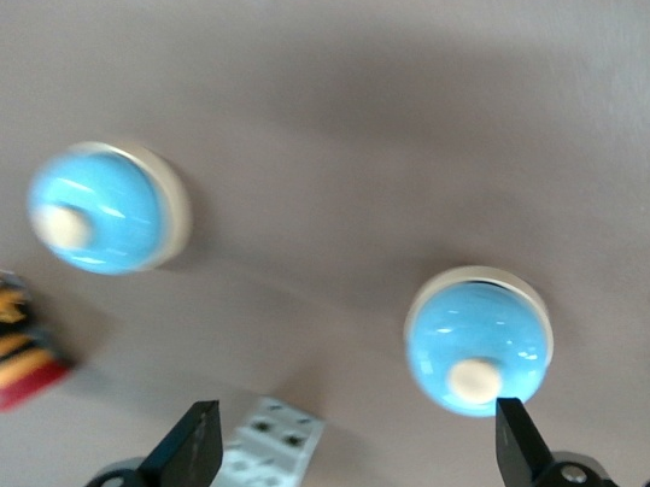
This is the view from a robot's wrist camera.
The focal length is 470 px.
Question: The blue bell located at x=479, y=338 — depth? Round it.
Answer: 18 cm.

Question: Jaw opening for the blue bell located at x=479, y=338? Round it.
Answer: 6 cm.

